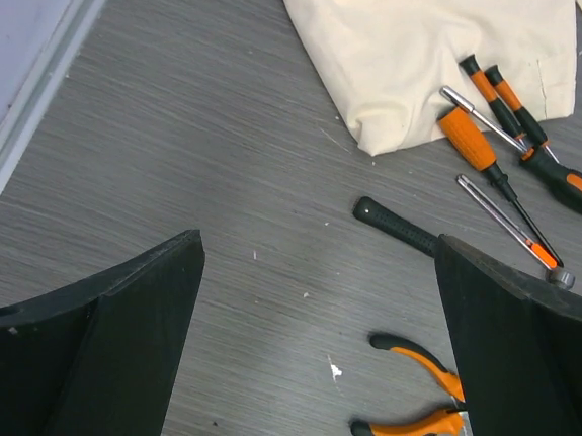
Would you be wrong to say the thin black shaft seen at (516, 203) is in neither the centre nor the right of the picture?

yes

Which way should the camera turn, left or right, for the thin black shaft to still be visible after whatever is at the centre of the current view has left the frame?

right

